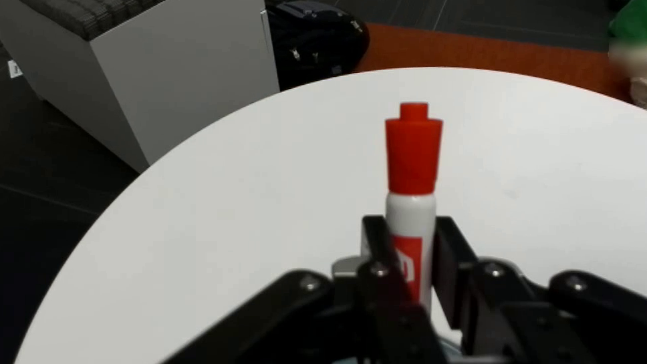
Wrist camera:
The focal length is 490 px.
1. Check if point [369, 101] is closer to camera than the short white red-capped marker at [411, 208]. Write 1 for yes and 0 for no.
0
2. What's the z-distance of point [634, 9] from the camera? Tell me briefly.
Looks like 1588 millimetres.
3. Who's farther from the camera here, point [104, 139] or point [116, 17]? Tell me briefly.
Probably point [104, 139].
4. I want to know how far point [394, 343] is from the camera. Tell me briefly.
91 millimetres from the camera.
5. Distance from camera: which is greater, point [246, 41] or point [346, 309]? Tell me briefly.
The more distant is point [246, 41].
